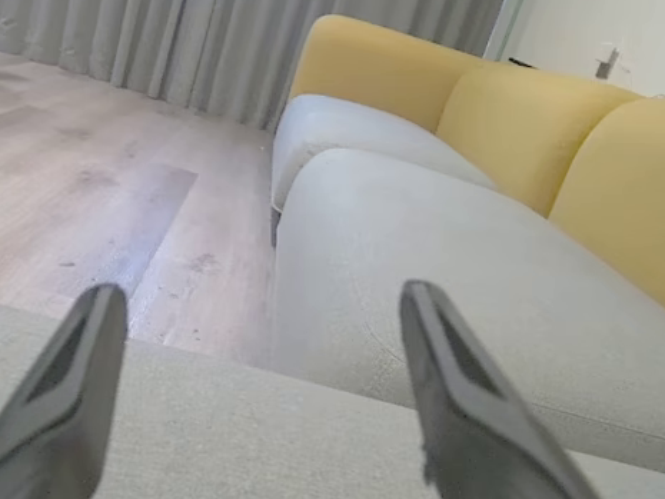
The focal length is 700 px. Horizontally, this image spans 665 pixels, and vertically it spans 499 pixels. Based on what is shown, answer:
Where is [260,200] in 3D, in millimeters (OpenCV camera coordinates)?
(-241, -163, 2313)

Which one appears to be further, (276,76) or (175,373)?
(276,76)

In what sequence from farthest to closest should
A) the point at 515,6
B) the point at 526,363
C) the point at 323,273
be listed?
the point at 515,6
the point at 323,273
the point at 526,363

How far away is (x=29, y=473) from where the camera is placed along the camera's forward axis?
69mm

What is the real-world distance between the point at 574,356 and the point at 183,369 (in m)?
0.453

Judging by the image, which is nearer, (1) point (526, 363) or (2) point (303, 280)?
(1) point (526, 363)

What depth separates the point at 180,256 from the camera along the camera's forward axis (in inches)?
64.08

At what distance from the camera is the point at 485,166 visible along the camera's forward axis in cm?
218.0

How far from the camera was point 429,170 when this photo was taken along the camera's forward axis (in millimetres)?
1590

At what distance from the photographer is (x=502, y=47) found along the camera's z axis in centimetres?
344.4

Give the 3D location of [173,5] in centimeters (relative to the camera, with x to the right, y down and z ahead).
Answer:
(-81.4, -125.5, 350.7)

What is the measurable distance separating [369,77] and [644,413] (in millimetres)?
2305

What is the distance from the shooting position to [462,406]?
80mm

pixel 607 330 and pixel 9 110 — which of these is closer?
pixel 607 330

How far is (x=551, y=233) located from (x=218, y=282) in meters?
0.700

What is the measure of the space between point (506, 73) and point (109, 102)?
1720 mm

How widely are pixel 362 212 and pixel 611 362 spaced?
1.444 feet

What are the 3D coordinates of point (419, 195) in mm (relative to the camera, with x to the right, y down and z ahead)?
(150, -97, 1256)

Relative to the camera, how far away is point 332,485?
13.56 inches

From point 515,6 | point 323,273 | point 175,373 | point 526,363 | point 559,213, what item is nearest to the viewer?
point 175,373

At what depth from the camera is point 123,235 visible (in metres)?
1.630

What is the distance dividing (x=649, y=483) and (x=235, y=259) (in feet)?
4.393

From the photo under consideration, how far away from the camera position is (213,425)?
14.39 inches
